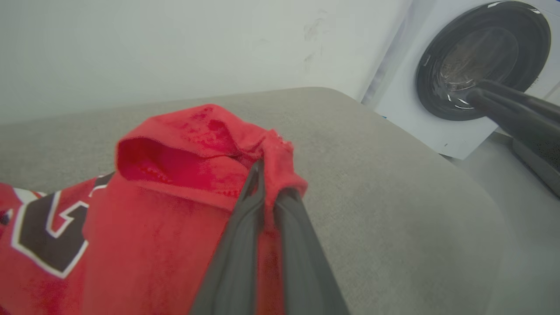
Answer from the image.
1. Report the depth value at the white washing machine at [472, 65].
33.7 inches
2. Looking at this photo, what's the depth of pixel [434, 69]?
35.1 inches
3. Estimate the camera's range to pixel [41, 90].
14.9 inches
